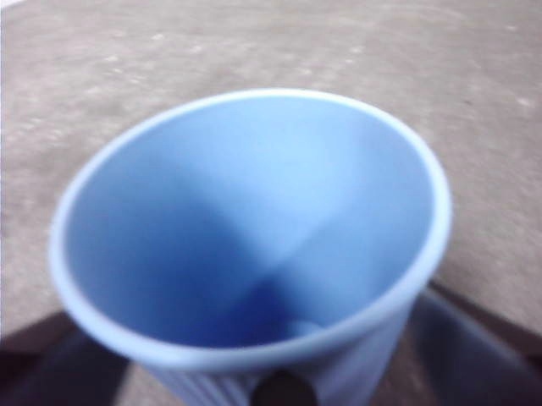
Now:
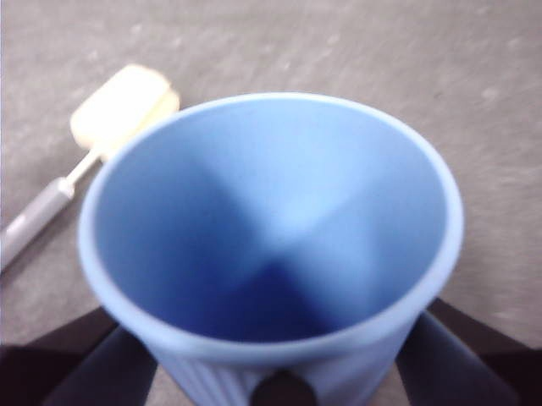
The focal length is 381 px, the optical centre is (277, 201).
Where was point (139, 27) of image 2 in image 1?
[161, 35]
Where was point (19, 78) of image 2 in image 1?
[35, 76]
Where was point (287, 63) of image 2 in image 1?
[308, 69]
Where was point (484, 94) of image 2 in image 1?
[520, 102]
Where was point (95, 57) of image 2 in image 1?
[114, 60]
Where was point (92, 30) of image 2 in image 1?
[114, 37]
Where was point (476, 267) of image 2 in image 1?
[522, 277]
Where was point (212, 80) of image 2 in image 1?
[231, 83]
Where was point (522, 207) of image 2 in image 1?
out of view
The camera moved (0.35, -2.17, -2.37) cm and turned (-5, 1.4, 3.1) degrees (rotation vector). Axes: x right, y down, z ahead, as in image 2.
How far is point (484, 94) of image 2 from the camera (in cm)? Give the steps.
Same point in image 1: (520, 102)
Lens distortion: small
Without the rotation = (520, 102) rotated by (5, -1.4, -3.1) degrees = (507, 54)
Parallax in y = 54 - 94 = -40 px
Pixels from centre = 54 - 201 = -147 px
Depth = (focal length × move down - pixels from centre × move ahead) / parallax = (381 × (-2.17) - (-147) × (-2.37)) / (-40) = (-826.77 - 348.39) / (-40) = -1175.16 / (-40) = 29.4 cm
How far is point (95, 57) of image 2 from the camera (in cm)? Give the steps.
Same point in image 1: (114, 60)
Lens distortion: small
Without the rotation = (114, 60) rotated by (5, -1.4, -3.1) degrees = (88, 29)
Parallax in y = 29 - 57 = -28 px
Pixels from centre = 29 - 201 = -172 px
Depth = (focal length × move down - pixels from centre × move ahead) / parallax = (381 × (-2.17) - (-172) × (-2.37)) / (-28) = (-826.77 - 407.64) / (-28) = -1234.41 / (-28) = 44.1 cm
